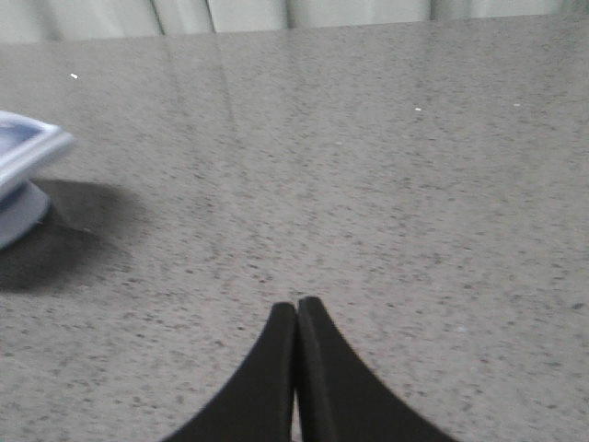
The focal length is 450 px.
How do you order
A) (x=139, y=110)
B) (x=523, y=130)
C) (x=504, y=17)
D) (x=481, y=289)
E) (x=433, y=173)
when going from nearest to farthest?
(x=481, y=289) < (x=433, y=173) < (x=523, y=130) < (x=139, y=110) < (x=504, y=17)

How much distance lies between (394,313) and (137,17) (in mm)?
565

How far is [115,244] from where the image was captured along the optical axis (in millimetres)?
279

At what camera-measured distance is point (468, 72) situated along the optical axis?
40.0 centimetres

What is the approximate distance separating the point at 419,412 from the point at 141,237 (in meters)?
0.189

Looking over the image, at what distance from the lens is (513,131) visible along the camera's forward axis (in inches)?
12.63

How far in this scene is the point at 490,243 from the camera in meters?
0.242

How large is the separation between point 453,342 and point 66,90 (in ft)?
1.518

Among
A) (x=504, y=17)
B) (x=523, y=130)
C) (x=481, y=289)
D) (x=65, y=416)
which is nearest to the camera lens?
(x=65, y=416)

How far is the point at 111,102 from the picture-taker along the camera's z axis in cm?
44.5

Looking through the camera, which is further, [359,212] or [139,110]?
[139,110]

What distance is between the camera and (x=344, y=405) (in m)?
0.069

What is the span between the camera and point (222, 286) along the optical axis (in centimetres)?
24.1

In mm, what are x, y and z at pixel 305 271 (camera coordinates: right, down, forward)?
(4, 32, 243)

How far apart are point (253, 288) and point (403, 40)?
0.347 metres

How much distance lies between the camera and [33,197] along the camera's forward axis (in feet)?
0.956

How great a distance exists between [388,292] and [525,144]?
16.1cm

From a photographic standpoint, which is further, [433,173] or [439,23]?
[439,23]

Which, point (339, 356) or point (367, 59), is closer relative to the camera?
point (339, 356)

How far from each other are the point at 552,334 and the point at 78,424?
0.677 ft

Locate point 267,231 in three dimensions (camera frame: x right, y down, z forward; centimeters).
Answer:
(-1.9, 1.2, 27.1)

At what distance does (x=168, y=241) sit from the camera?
0.275 m

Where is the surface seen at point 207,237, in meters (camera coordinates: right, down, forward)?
(-0.055, 0.016, 0.274)
